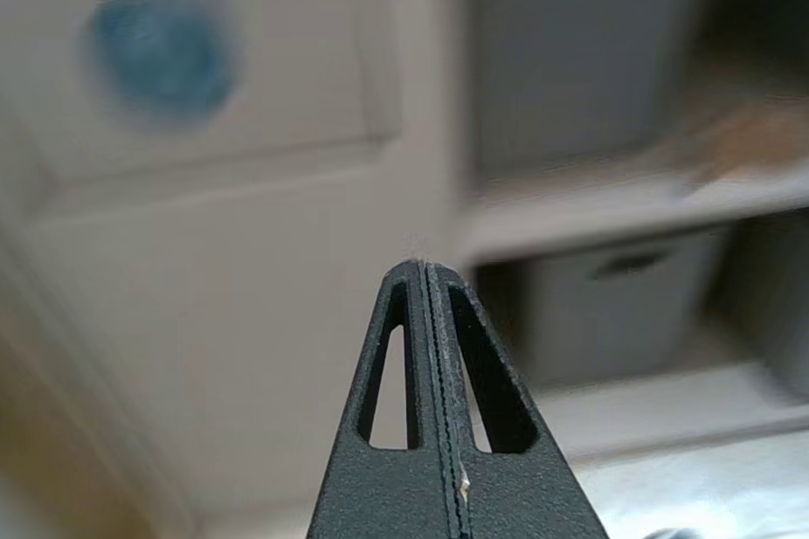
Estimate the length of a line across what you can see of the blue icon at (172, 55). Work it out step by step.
Actual size ≈ 9.7 cm
Edges: (96, 59), (231, 53)
Size in the image = √((231 - 96)² + (59 - 53)²) = 135 px
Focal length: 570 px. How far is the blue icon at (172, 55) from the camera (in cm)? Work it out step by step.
Depth = focal length × actual size / size in the image = 570 × 9.7 / 135 = 41.0 cm
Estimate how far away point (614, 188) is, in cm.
60.5
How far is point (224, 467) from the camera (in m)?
0.734
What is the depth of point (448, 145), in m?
0.477
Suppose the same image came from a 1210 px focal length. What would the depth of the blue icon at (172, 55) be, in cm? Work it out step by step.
Depth = focal length × actual size / size in the image = 1210 × 9.7 / 135 = 86.9 cm
